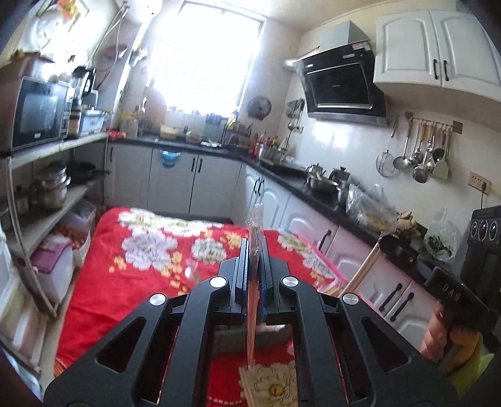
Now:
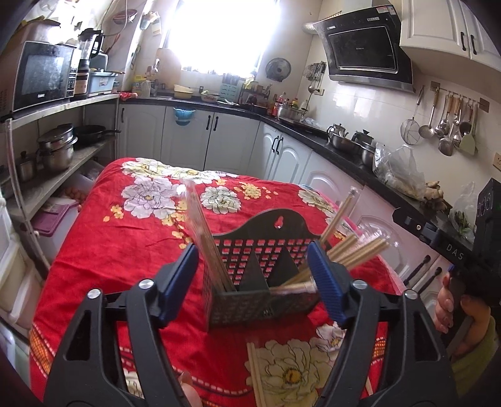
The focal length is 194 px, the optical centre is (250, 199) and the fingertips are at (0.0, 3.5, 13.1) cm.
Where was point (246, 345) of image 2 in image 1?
[238, 369]
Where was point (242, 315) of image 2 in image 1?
[233, 347]
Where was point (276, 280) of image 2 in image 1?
[258, 319]
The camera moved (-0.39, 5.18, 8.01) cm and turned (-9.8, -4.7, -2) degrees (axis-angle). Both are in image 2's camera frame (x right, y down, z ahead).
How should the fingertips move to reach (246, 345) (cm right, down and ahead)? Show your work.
Match in image 1: (238, 369)
Lens distortion: too large to triangulate
Depth by eye ≈ 20.9 cm
Right of the camera ≈ -0.4 cm
Down from the camera ≈ 20.0 cm
Offset = (right, down, depth) − fingertips = (-0.4, 20.0, 20.9) − (0.0, 3.5, 13.1) = (-0.4, 16.5, 7.8) cm
Between the fingers? no
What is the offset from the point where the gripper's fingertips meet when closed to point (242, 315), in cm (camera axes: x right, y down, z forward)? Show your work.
Match in image 1: (233, 347)
Lens distortion: too large to triangulate
Depth by eye ≈ 21.9 cm
Right of the camera ≈ -0.9 cm
Down from the camera ≈ 15.1 cm
Offset = (right, down, depth) − fingertips = (-0.9, 15.1, 21.9) − (0.0, 3.5, 13.1) = (-0.9, 11.6, 8.8) cm
Between the fingers? no
